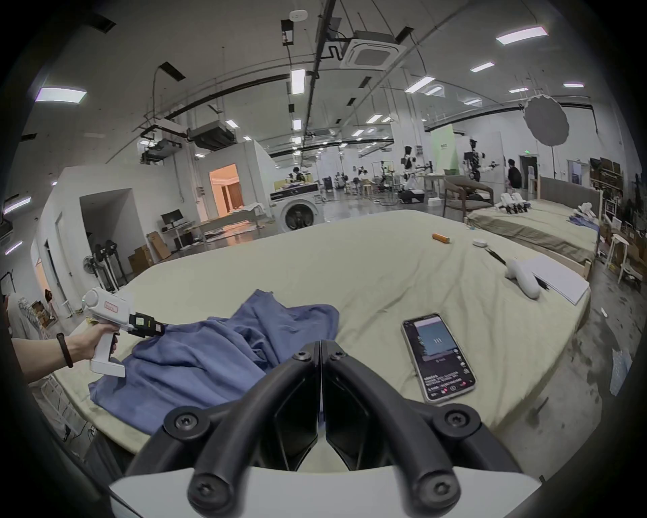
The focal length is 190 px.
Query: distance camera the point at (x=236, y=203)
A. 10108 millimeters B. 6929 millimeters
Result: B.
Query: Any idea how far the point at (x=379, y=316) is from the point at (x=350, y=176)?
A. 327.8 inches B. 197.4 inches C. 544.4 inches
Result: A.
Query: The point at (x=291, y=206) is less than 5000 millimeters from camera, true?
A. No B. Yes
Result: B.
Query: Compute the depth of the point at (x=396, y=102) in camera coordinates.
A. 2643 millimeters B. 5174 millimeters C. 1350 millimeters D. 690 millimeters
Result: B.
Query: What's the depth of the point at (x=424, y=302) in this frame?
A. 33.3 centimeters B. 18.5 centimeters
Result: A.
